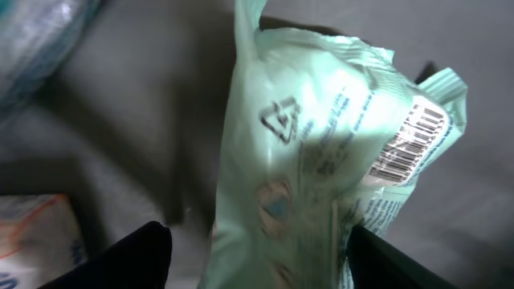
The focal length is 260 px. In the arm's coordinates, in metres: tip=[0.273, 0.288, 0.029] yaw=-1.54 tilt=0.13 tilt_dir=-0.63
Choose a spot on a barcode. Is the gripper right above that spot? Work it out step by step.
Barcode: at (409, 140)
Where the gripper would land: (255, 237)
Gap right in the image ≈ 0.046 m
Gap up in the image ≈ 0.040 m
Image right, in the arm's axes = (cos(yaw), sin(yaw)) = (cos(-1.54), sin(-1.54)) = (0.031, -1.000)
Image up, in the arm's axes = (-sin(yaw), cos(yaw)) = (1.000, 0.031)
Move = gap right × image right + gap up × image up = 0.046 × (0.031, -1.000) + 0.040 × (1.000, 0.031) = (0.041, -0.045) m
New position = tip + move = (0.273, 0.288) + (0.041, -0.045) = (0.314, 0.243) m
Distance to move = √(0.041² + (-0.045)²) = 0.061 m
Lined up (within 0.02 m)? 0.061 ≥ 0.02, so no
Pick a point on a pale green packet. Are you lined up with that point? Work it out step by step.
Pale green packet: at (312, 137)
Where the gripper would land: (255, 237)
Gap right in the image ≈ 0.015 m
Gap up in the image ≈ 0.042 m
Image right, in the arm's axes = (cos(yaw), sin(yaw)) = (cos(-1.54), sin(-1.54)) = (0.031, -1.000)
Image up, in the arm's axes = (-sin(yaw), cos(yaw)) = (1.000, 0.031)
Move = gap right × image right + gap up × image up = 0.015 × (0.031, -1.000) + 0.042 × (1.000, 0.031) = (0.042, -0.014) m
New position = tip + move = (0.273, 0.288) + (0.042, -0.014) = (0.315, 0.274) m
Distance to move = √(0.042² + (-0.014)²) = 0.044 m
Lined up (within 0.02 m)? 0.044 ≥ 0.02, so no
